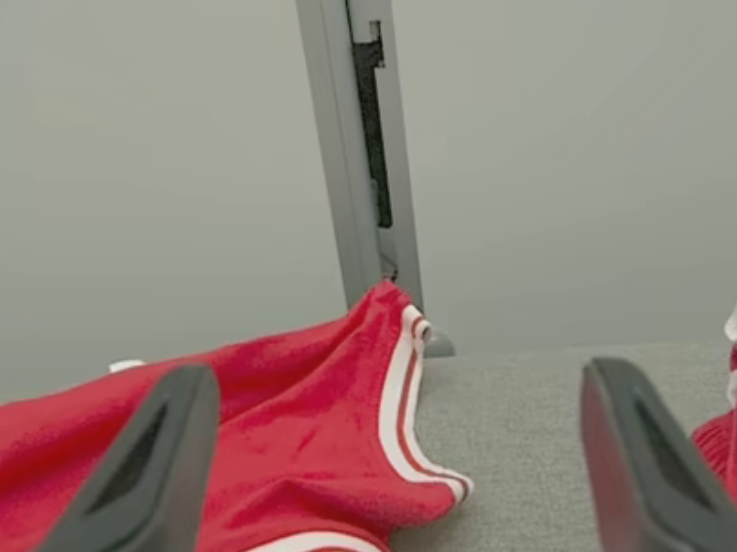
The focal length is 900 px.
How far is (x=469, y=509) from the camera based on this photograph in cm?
32.7

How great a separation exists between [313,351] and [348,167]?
32.4cm

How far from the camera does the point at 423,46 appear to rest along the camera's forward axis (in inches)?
26.84

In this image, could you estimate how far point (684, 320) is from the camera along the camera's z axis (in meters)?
0.743

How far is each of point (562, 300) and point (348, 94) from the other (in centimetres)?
24.3

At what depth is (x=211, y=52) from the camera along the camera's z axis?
2.267 feet

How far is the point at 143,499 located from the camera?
0.084m

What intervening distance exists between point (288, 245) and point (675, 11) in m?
0.344

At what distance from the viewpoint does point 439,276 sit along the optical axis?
752mm

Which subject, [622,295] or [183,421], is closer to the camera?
[183,421]

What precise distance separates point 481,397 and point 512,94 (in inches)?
13.48

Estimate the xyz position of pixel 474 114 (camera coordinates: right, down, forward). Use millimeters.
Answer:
(82, -124, 697)

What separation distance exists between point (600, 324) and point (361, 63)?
289 mm

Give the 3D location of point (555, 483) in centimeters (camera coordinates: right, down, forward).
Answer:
(7.1, 7.9, 33.8)

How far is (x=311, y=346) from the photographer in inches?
16.62

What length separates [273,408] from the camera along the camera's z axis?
39.7 cm

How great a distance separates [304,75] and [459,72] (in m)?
0.118

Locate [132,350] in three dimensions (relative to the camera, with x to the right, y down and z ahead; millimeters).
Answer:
(-205, 65, 787)

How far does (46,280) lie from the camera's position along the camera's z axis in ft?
2.530
